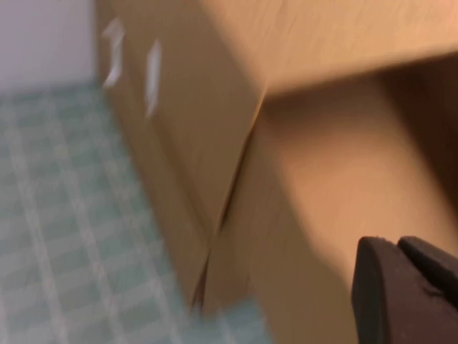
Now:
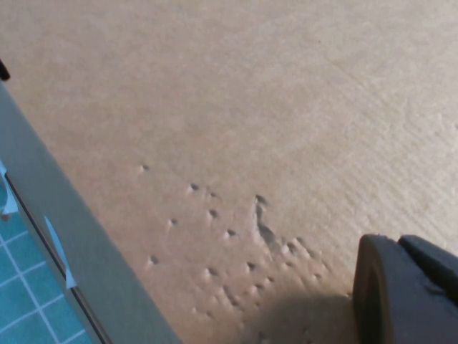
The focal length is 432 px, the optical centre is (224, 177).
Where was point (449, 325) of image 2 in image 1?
on the gripper
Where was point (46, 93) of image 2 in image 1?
out of view
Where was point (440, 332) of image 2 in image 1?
on the gripper
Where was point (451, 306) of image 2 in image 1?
on the gripper
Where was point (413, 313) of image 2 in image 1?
on the gripper
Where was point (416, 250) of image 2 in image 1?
on the gripper
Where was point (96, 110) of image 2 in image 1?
out of view
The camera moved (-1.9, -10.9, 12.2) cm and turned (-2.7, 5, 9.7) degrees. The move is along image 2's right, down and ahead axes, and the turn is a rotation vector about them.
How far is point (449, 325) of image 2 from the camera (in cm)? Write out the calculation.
In image 1: it moves with the camera, so can't triangulate
Depth by eye ≈ 7.6 cm
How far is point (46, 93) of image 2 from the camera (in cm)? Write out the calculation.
In image 1: out of view, so can't triangulate
Depth by eye ≈ 14.4 cm
